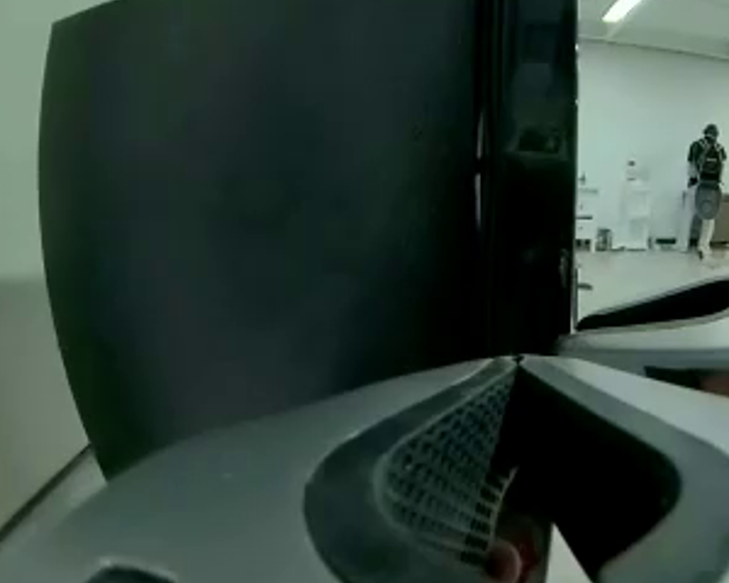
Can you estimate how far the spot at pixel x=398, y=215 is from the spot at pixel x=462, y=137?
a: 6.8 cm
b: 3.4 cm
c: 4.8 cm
c

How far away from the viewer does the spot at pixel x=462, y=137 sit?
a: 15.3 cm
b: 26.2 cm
a

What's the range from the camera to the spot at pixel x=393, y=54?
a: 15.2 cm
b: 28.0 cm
a

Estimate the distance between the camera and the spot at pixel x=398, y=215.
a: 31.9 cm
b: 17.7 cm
b

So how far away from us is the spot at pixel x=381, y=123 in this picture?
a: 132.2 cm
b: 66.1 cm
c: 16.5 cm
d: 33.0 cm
c

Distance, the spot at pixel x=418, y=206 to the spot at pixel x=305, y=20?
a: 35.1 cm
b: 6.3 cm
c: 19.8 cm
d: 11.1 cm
d

